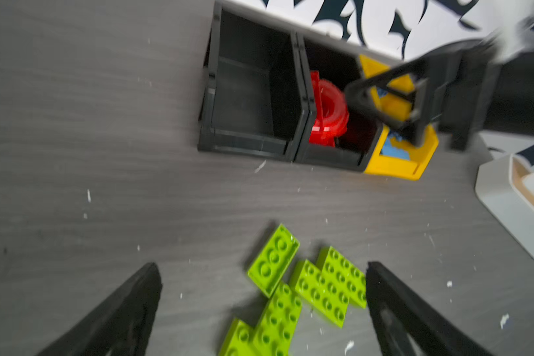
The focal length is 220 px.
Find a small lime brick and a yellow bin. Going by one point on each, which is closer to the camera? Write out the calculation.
Small lime brick: pixel (318, 289), depth ≈ 23.9 cm
Yellow bin: pixel (386, 165), depth ≈ 33.8 cm
Compare the depths: 23.9 < 33.8
Answer: small lime brick
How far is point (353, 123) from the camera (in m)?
0.35
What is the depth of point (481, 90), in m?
0.14
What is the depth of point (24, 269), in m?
0.18
